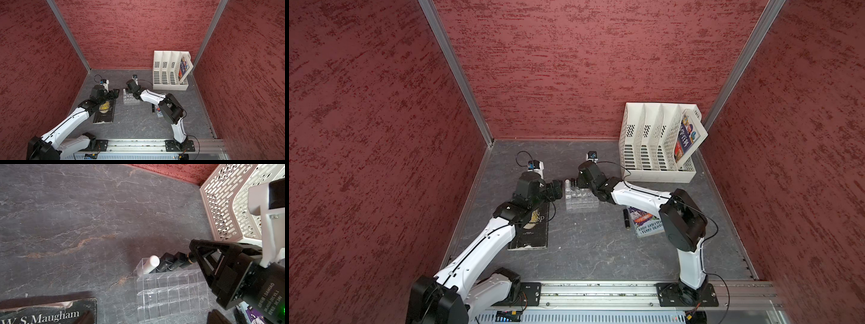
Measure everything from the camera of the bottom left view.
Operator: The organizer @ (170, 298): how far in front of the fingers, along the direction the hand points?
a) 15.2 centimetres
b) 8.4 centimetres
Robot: a) 15.2 centimetres
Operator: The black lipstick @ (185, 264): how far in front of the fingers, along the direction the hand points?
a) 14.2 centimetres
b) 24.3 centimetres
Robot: a) 14.2 centimetres
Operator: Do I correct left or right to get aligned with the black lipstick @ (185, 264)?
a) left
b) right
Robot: b) right
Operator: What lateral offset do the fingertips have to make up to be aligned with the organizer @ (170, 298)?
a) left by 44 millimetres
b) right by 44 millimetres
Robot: b) right by 44 millimetres
